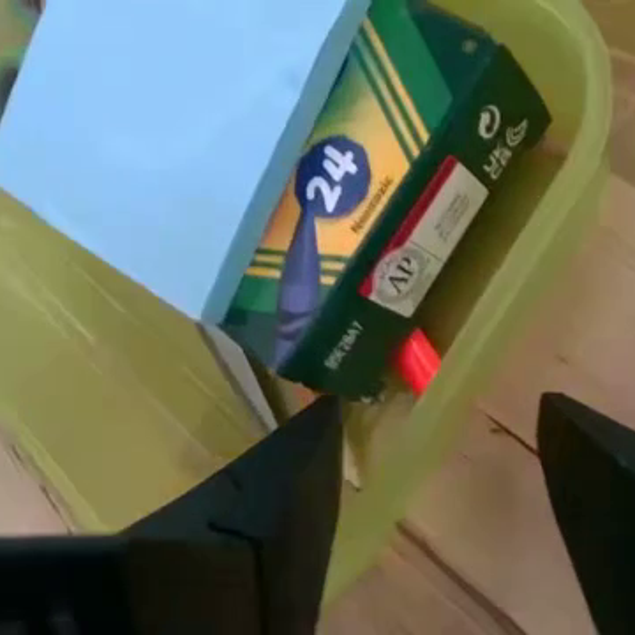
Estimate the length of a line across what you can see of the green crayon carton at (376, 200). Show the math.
Actual size ≈ 3.4 cm
Endpoints: (300, 162), (457, 241)
Size in the image = √((457 - 300)² + (241 - 162)²) = 176 px
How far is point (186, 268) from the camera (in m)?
0.110
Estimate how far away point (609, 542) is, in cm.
7.8
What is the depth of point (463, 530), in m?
0.129
